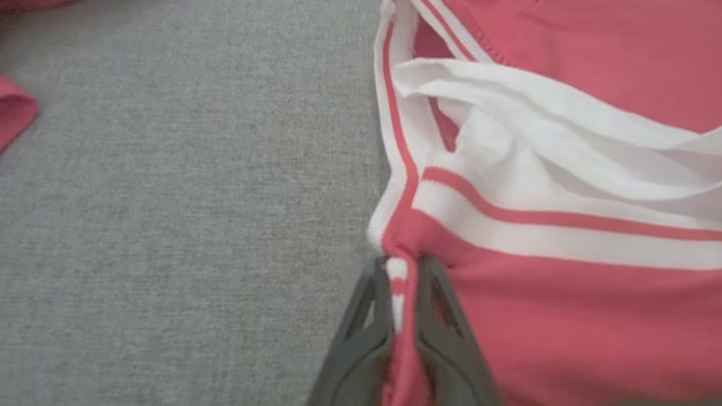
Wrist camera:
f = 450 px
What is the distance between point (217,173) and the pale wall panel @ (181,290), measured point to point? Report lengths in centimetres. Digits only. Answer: Not found
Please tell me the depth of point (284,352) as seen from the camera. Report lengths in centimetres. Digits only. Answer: 12.3
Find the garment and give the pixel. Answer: (686,322)
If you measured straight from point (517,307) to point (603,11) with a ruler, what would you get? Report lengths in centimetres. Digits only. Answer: 16.7
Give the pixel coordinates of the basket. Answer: Not found
